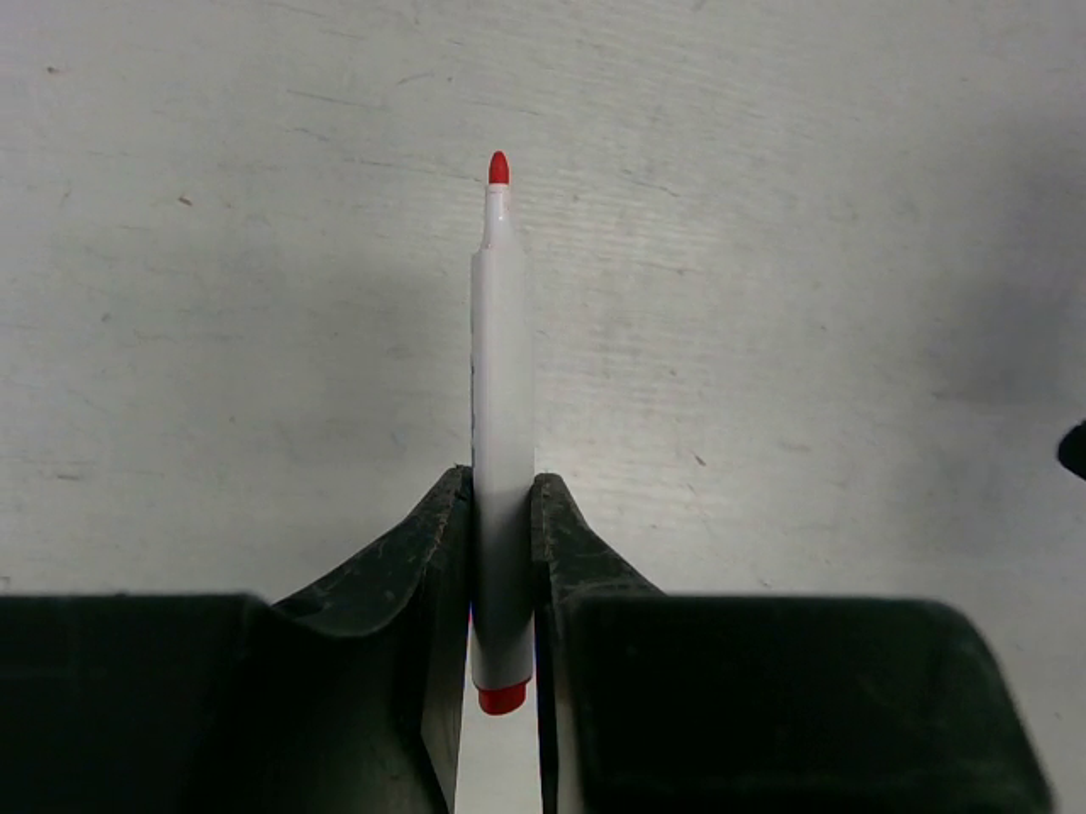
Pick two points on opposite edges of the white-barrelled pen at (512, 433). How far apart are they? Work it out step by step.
True size ≈ 1.2 cm
Edge pixels: (473, 434), (534, 433)
Size in pixels = √((534 - 473)² + (434 - 433)²) = 61 px
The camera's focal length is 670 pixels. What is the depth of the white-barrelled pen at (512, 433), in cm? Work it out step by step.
Distance from the camera = focal length × true size / size in pixels = 670 × 1.2 / 61 = 13.2 cm
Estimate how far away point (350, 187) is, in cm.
20.4
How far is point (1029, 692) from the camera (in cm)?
28.3
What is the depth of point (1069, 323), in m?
0.25
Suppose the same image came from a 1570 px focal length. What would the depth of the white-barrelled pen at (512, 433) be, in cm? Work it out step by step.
Distance from the camera = focal length × true size / size in pixels = 1570 × 1.2 / 61 = 30.9 cm
